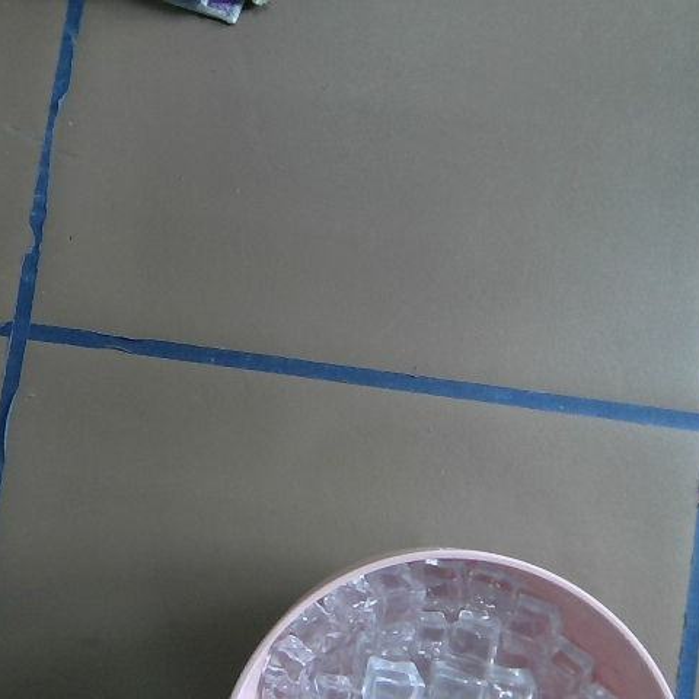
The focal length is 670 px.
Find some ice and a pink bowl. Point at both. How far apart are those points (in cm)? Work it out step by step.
Ice: at (388, 677), depth ≈ 32.2 cm
Pink bowl: at (628, 670), depth ≈ 30.1 cm
Difference in the image plane ≈ 10.6 cm
Depth difference = 32.2 - 30.1 = 2.1 cm
Distance = √(difference in the image plane² + depth difference²) = √(10.6² + 2.1²) = 10.8 cm
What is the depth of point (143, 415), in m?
0.393
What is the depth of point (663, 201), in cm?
38.8
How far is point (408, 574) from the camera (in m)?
0.335
